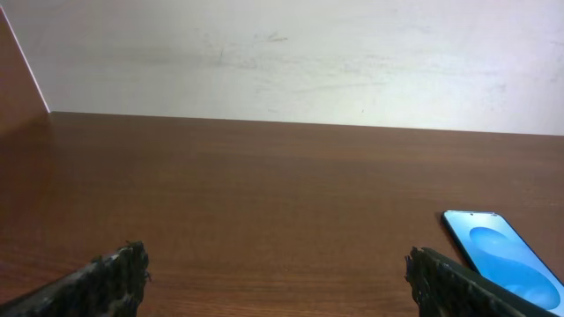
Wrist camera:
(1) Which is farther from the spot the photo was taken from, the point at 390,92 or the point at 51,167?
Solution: the point at 390,92
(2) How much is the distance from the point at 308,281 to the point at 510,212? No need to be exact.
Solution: about 30 cm
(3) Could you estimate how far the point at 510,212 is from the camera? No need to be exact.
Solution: about 38 cm
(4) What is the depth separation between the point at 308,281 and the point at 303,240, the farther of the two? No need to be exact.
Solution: about 5 cm
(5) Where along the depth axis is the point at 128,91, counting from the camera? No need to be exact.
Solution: about 62 cm
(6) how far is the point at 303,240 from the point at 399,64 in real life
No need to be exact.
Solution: about 41 cm
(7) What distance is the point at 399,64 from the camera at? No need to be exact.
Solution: about 56 cm
